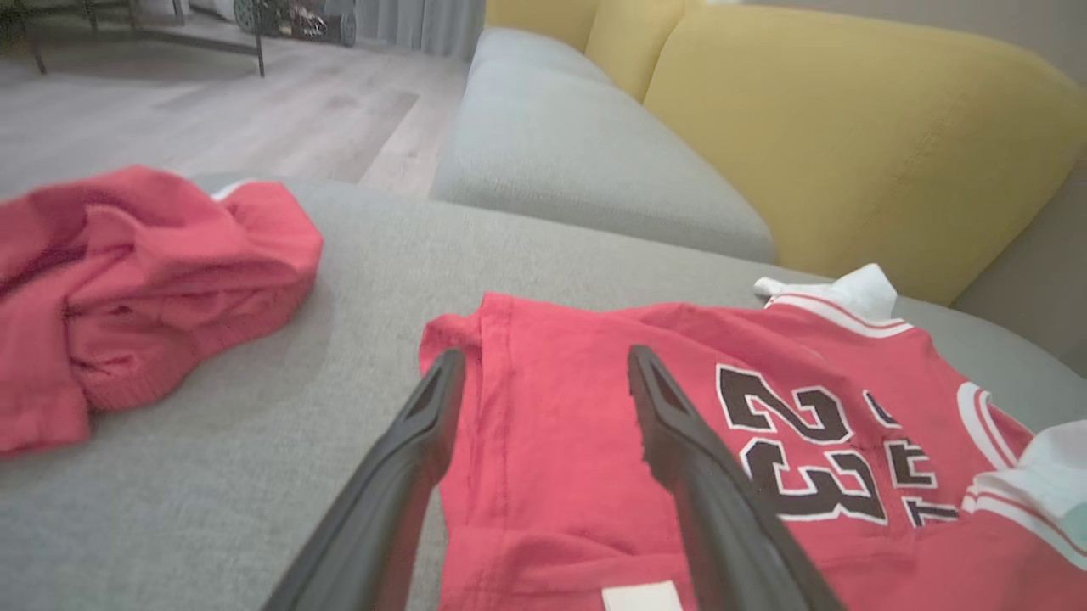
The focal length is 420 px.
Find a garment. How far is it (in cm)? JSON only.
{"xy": [156, 272], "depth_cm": 15.5}
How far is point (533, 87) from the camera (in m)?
0.994
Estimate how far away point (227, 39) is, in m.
2.181
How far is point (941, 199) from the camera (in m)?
0.567
